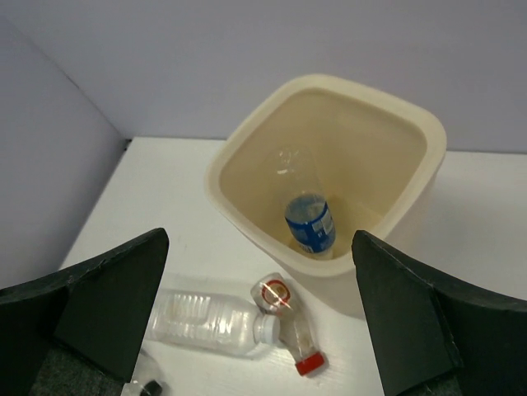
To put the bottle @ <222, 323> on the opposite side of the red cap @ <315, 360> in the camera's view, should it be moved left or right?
right
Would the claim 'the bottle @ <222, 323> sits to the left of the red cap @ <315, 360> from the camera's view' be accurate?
yes
